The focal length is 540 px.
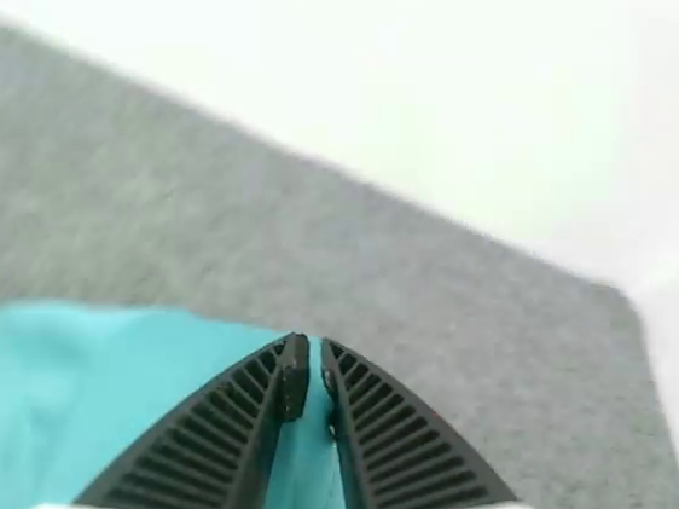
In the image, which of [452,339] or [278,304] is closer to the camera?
[278,304]

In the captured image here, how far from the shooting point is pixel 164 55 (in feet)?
1.550

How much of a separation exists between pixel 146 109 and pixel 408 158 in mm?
241

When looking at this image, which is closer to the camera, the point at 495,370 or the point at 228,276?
the point at 228,276

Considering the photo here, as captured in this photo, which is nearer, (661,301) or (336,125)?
(336,125)

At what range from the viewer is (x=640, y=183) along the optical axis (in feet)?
1.729

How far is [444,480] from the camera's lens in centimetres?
8.6

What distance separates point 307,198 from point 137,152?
147 millimetres

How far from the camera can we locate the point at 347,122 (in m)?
0.505

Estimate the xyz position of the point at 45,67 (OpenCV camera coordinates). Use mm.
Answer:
(-238, -152, 449)

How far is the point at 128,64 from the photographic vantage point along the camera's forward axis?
1.582ft

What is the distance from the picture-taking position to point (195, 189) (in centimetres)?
44.8

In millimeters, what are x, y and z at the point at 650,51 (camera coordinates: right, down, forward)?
(248, -162, 432)

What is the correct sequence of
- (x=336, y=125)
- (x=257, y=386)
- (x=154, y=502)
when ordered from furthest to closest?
(x=336, y=125), (x=257, y=386), (x=154, y=502)

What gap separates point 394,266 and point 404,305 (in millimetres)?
40

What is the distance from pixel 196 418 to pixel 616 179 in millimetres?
530

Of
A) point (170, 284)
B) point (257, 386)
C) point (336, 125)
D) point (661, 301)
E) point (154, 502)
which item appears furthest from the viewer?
point (661, 301)

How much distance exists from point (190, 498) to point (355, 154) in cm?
46.7

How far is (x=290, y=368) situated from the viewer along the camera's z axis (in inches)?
4.79

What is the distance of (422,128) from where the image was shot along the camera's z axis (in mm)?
503

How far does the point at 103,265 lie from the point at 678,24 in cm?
46.2

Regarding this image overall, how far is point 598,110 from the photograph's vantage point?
1.558 feet

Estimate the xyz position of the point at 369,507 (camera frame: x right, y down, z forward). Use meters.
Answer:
(0.004, 0.038, 0.082)
